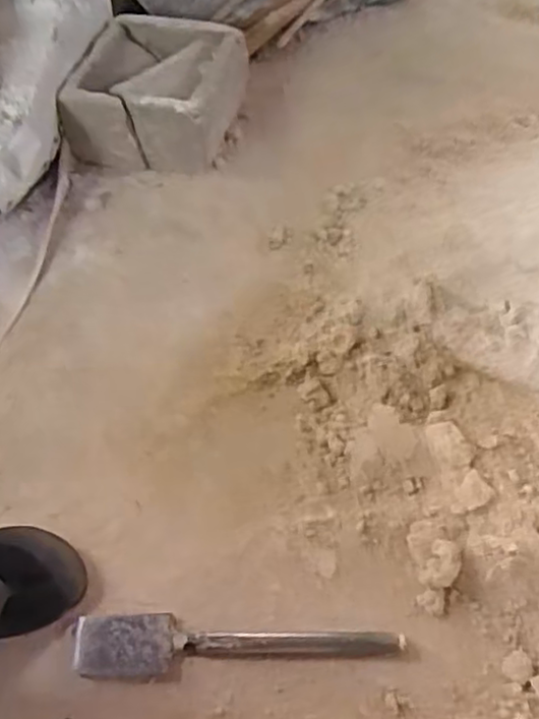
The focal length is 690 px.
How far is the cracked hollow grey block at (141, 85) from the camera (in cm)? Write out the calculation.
Opposite edges: (58, 94), (244, 93)
Actual span ~ 25.6 cm
Span in the image = sqrt((244 - 58)**2 + (94 - 93)**2) = 186 px
Depth = focal length * actual span / span in the image = 690 * 25.6 / 186 = 95.0 cm
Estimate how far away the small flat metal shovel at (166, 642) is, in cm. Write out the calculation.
Opposite edges: (74, 647), (407, 647)
Actual span ~ 31.7 cm
Span in the image = 407 - 74 = 333 px
Depth = focal length * actual span / span in the image = 690 * 31.7 / 333 = 65.7 cm
